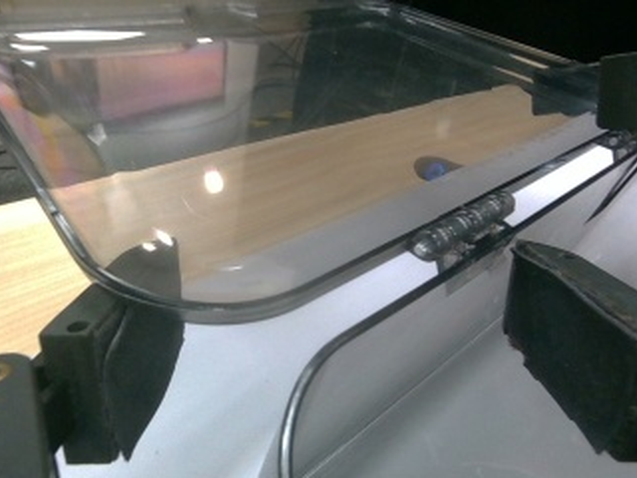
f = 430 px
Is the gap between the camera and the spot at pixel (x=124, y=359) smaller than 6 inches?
Yes.
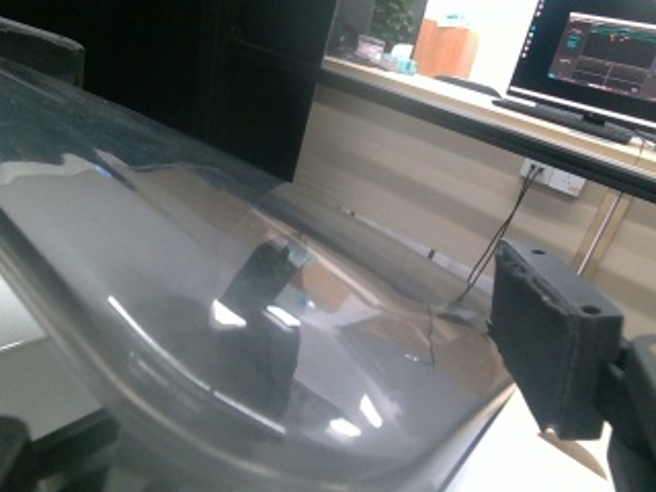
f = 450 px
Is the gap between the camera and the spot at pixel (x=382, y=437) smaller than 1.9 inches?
No.
